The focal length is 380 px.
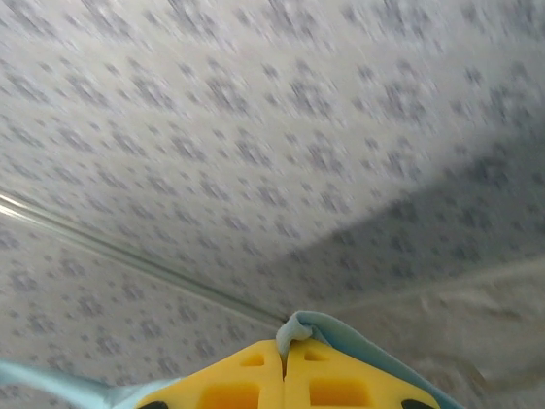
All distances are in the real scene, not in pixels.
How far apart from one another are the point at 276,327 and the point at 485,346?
559 mm

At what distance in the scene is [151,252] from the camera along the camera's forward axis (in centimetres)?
81.1

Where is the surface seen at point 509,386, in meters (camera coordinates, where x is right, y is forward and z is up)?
(0.275, 0.425, -0.211)

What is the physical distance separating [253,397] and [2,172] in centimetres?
75.9

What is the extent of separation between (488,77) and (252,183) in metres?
0.30

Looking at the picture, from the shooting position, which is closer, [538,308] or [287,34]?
[287,34]

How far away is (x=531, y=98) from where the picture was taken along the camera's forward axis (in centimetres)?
31.0

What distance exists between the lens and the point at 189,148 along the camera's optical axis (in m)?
0.48

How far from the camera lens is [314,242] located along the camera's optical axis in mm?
603

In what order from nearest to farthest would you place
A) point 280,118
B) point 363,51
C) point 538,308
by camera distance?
point 363,51, point 280,118, point 538,308

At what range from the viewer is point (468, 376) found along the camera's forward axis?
1.540ft

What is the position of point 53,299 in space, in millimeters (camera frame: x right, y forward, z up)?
(-424, 732, -185)

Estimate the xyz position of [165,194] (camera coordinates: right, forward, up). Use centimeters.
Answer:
(-16.6, 59.3, 1.5)

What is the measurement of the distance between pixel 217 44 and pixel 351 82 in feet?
0.41

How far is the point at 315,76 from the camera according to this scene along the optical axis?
0.35 metres

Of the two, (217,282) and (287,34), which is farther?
(217,282)

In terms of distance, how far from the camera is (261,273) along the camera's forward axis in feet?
2.49

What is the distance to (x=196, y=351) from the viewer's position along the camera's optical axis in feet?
2.73

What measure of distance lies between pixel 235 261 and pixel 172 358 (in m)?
0.27

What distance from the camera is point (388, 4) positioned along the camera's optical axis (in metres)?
0.28

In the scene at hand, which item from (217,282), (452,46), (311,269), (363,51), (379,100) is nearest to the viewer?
(452,46)

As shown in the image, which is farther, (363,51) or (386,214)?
(386,214)

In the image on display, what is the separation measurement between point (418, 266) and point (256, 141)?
1.083 feet
